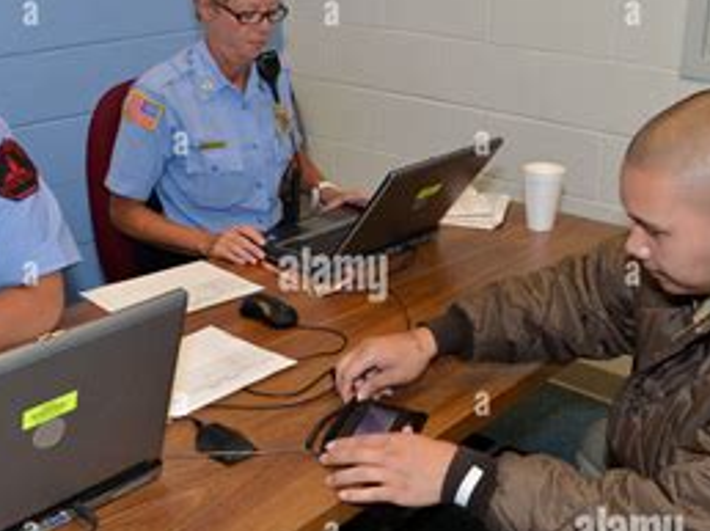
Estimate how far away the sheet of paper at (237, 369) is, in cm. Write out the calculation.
Opposite edges: (169, 417), (293, 359)
Real size ≈ 23.1 cm
Size in the image = √((293 − 169)² + (417 − 359)²) = 137 px
Focal length ≈ 1070 px
Distance = focal length × real size / size in the image = 1070 × 23.1 / 137 = 180.4 cm
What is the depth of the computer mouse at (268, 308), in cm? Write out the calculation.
Opposite edges: (240, 300), (298, 323)
Real size ≈ 11.5 cm
Size in the image = √((298 − 240)² + (323 − 300)²) = 62 px
Distance = focal length × real size / size in the image = 1070 × 11.5 / 62 = 198.5 cm
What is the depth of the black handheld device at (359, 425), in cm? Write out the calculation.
Opposite edges: (305, 443), (427, 414)
Real size ≈ 19.2 cm
Size in the image = √((427 − 305)² + (443 − 414)²) = 125 px
Distance = focal length × real size / size in the image = 1070 × 19.2 / 125 = 164.4 cm
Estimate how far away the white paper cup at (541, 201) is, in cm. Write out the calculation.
Opposite edges: (543, 161), (545, 232)
Real size ≈ 16.5 cm
Size in the image = √((545 − 543)² + (232 − 161)²) = 71 px
Distance = focal length × real size / size in the image = 1070 × 16.5 / 71 = 248.7 cm
